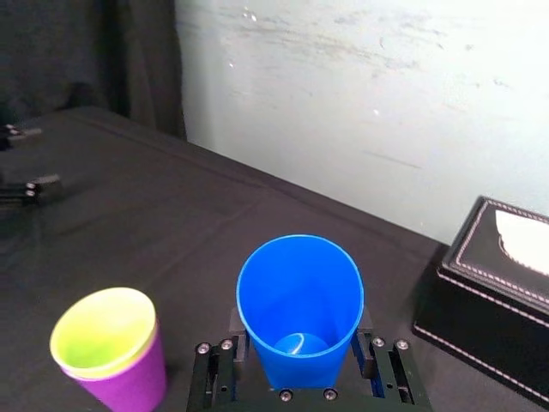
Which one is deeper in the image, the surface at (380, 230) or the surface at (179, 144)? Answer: The surface at (179, 144)
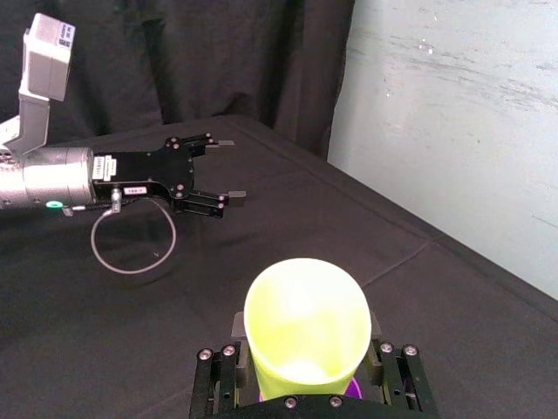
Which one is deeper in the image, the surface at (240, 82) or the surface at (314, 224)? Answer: The surface at (240, 82)
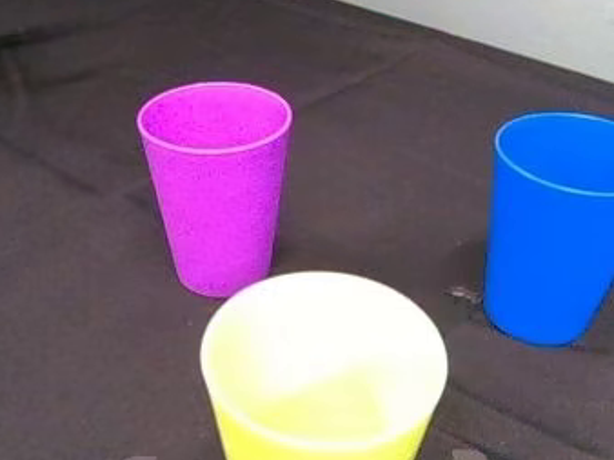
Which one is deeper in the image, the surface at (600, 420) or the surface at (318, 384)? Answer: The surface at (600, 420)
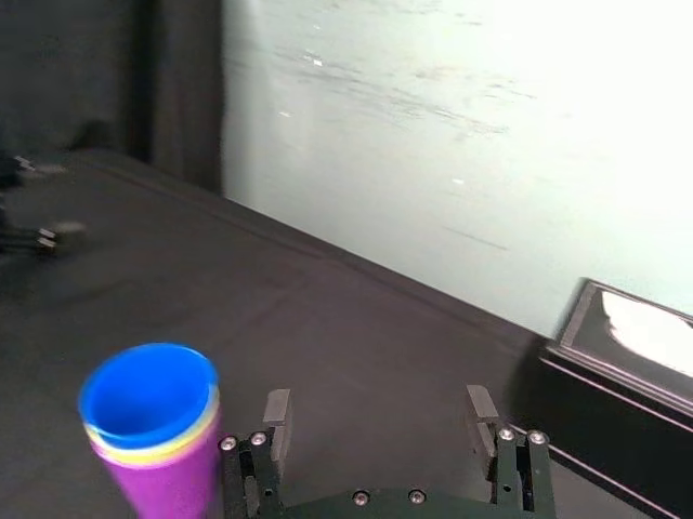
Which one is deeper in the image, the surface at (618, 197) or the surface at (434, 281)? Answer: The surface at (434, 281)
